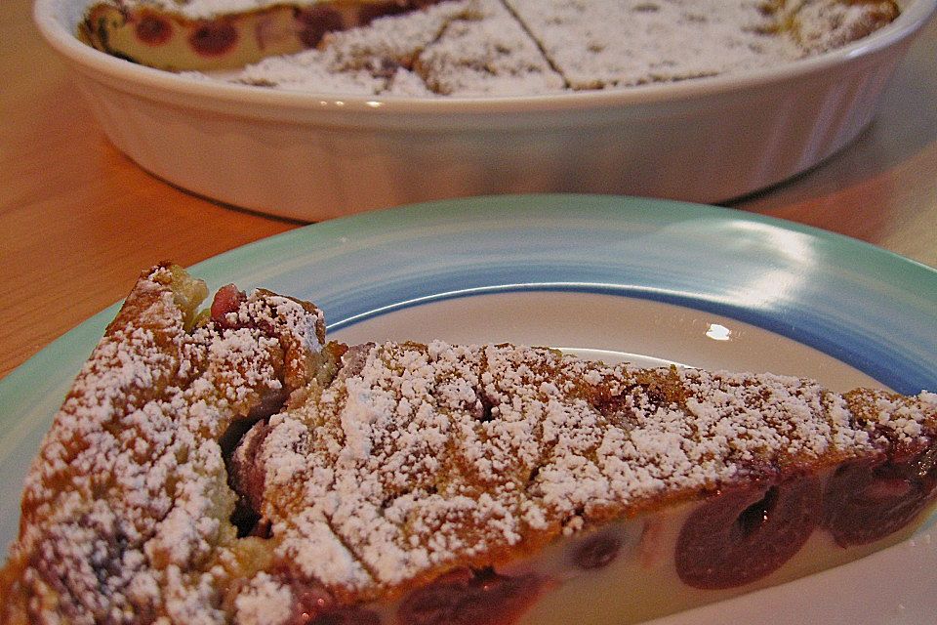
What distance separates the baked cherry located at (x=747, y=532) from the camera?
It's roughly 0.127 meters from the lens.
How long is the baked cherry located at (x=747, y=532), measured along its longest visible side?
My estimate is 0.020 meters.
